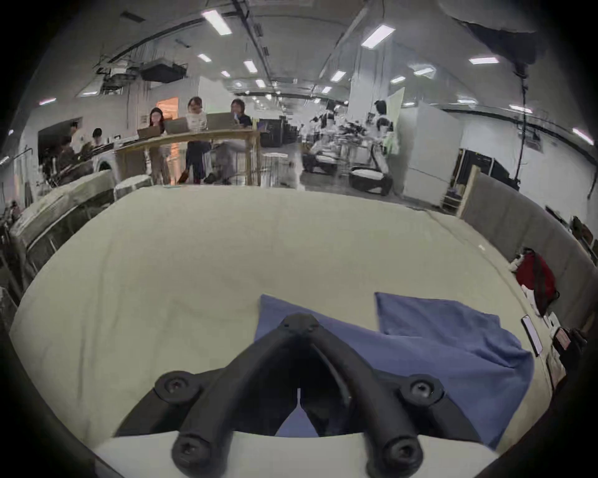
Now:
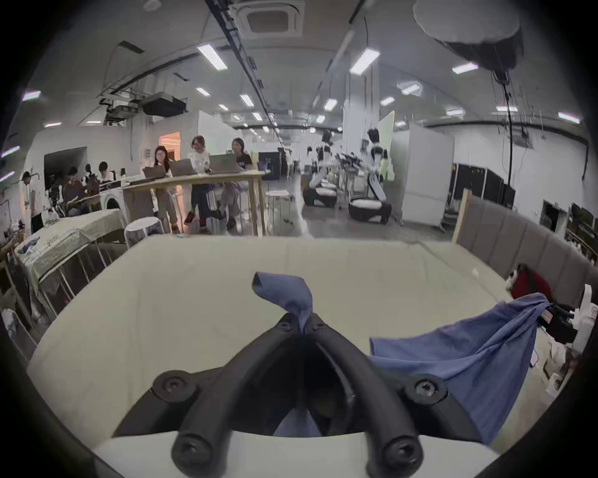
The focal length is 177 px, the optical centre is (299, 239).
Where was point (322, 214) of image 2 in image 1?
[321, 181]
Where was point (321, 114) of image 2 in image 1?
[328, 86]
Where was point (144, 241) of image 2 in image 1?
[130, 194]
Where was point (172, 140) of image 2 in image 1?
[169, 105]
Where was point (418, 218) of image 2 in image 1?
[419, 196]
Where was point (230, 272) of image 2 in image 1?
[215, 217]
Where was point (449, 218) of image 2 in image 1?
[451, 200]
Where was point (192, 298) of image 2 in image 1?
[166, 242]
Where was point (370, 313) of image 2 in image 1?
[377, 269]
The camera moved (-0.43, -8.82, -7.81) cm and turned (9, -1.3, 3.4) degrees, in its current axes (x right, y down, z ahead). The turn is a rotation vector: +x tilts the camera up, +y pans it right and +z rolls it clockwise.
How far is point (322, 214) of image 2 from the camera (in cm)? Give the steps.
Match in image 1: (321, 181)
Lens distortion: small
Corrected for the turn = (321, 181) rotated by (-9, 1.3, -3.4) degrees = (322, 209)
Disparity in y = 209 - 214 = -5 px, too small to triangulate
Depth ≈ 303.1 cm
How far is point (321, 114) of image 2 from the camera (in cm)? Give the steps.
Match in image 1: (328, 86)
Lens distortion: too large to triangulate
Depth ≈ 658.9 cm
